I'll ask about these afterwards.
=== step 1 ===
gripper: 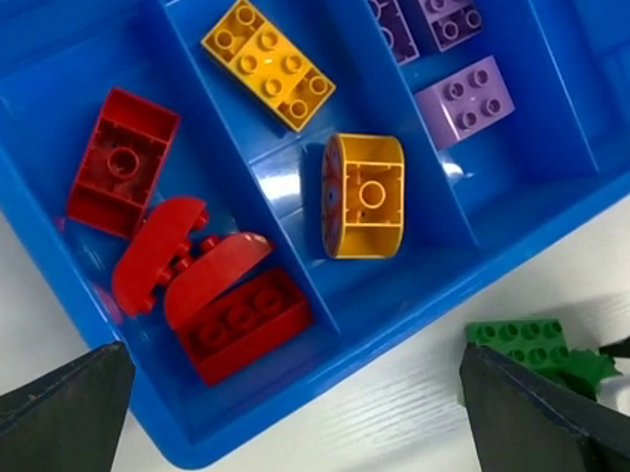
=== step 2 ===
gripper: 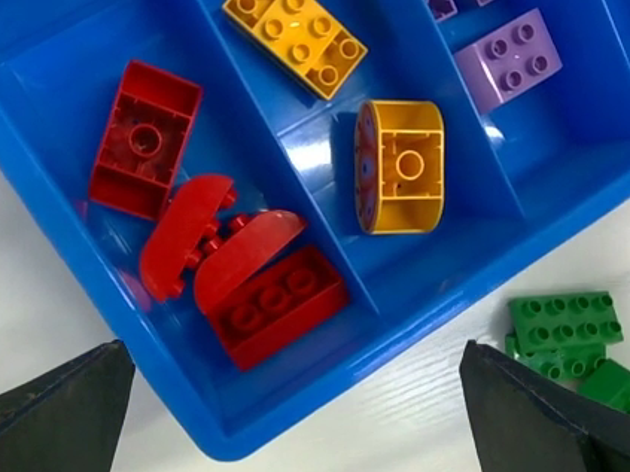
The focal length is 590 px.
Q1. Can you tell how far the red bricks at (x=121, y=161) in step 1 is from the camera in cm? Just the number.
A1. 26.6

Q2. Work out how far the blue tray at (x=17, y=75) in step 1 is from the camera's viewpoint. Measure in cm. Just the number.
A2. 27.7

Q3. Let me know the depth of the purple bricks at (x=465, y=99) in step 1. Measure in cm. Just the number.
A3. 30.7

